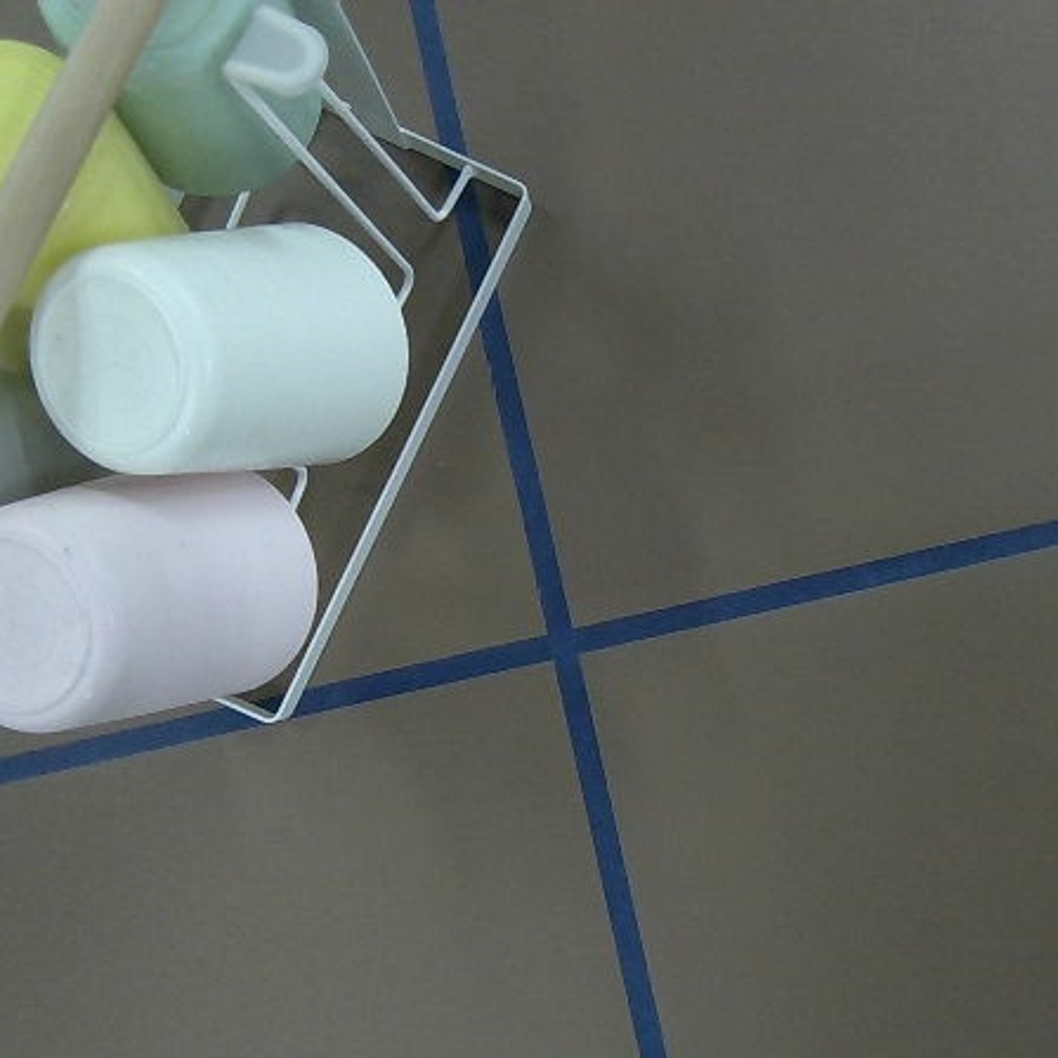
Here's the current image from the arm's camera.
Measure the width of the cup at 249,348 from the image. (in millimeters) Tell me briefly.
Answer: For the cup at 249,348, the width is 63 mm.
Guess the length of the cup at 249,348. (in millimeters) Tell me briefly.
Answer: Based on the photo, the length of the cup at 249,348 is estimated at 101 mm.
